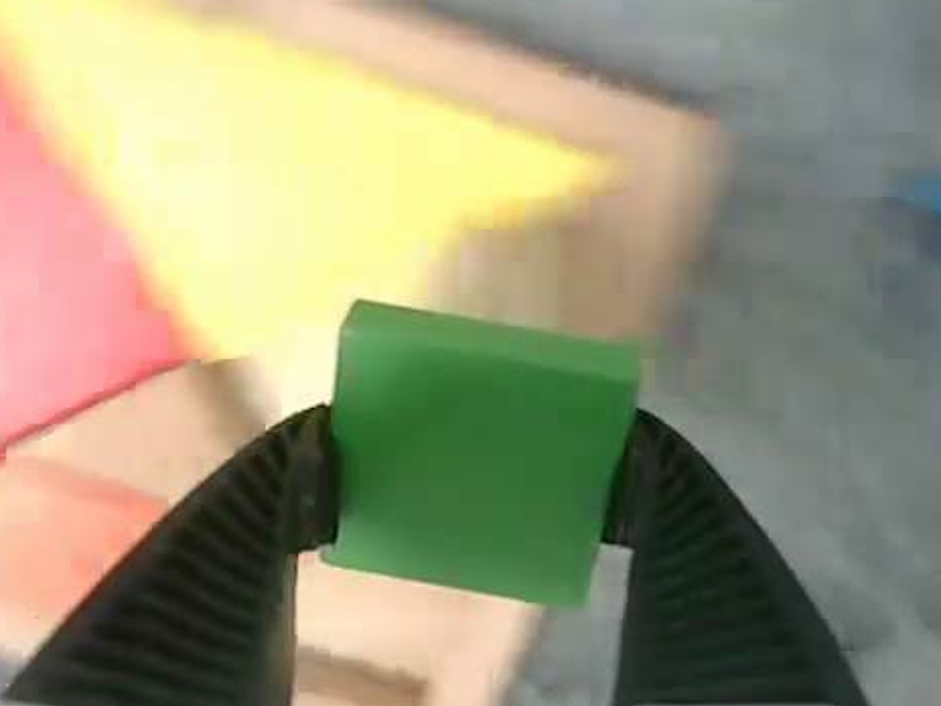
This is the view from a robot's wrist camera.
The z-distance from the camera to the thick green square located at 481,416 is 11.4 centimetres.
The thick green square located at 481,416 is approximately 3.6 centimetres in width.
